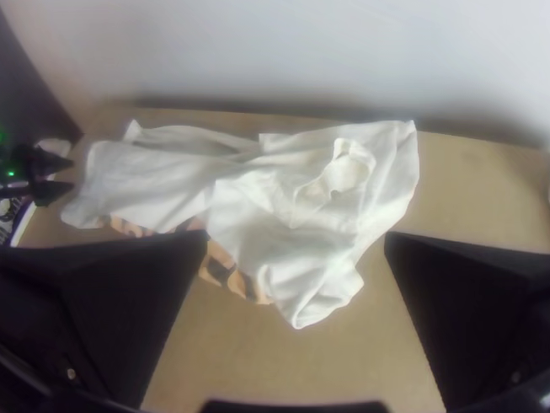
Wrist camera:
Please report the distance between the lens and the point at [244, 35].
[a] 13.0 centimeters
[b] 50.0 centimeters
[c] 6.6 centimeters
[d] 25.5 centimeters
[b]
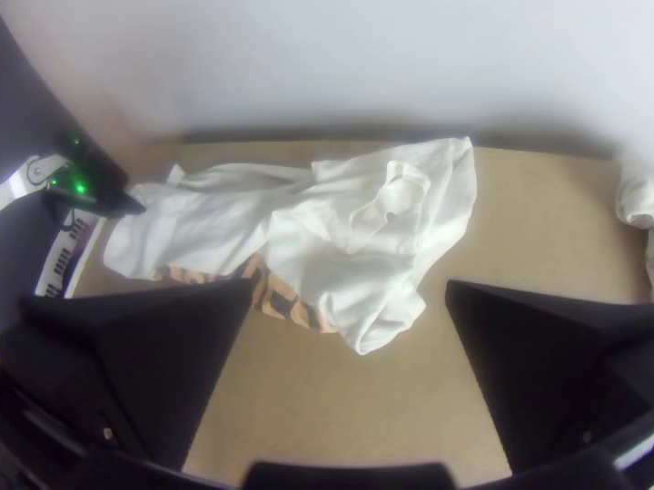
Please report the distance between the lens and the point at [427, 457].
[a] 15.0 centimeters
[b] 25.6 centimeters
[b]
